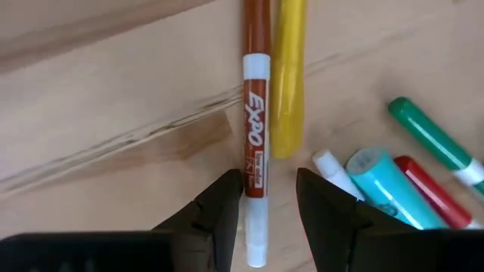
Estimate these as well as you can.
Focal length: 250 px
1. Would the red marker at <254, 136> come within reach after the fingertips travel 4 centimetres straight toward it?
yes
2. If the red marker at <254, 136> were slid to the yellow marker at <288, 75>, which way would it move in the image, down or up?
up
